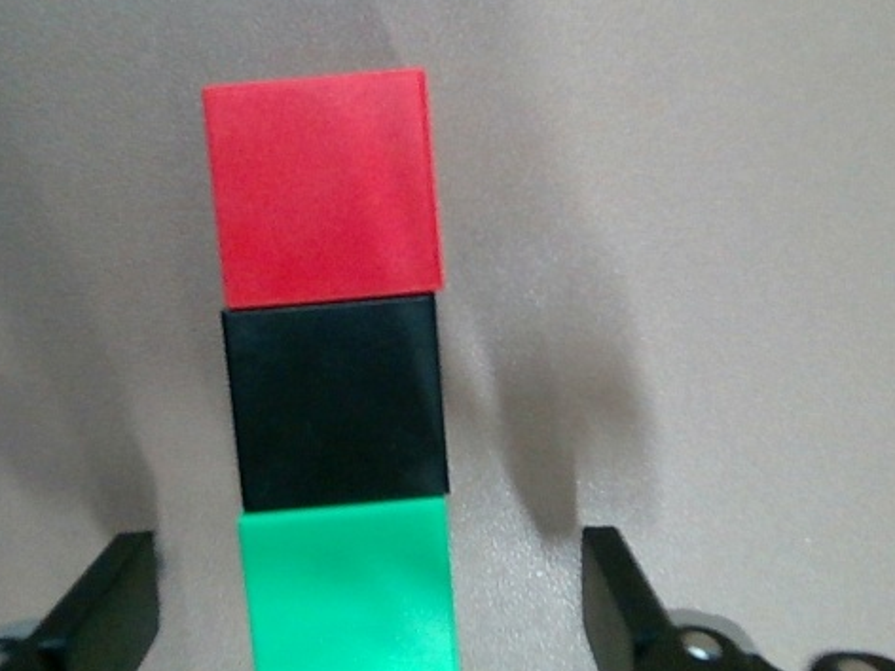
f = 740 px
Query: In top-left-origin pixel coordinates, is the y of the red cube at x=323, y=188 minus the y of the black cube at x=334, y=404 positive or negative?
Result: negative
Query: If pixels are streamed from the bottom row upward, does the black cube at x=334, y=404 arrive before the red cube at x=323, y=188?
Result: yes
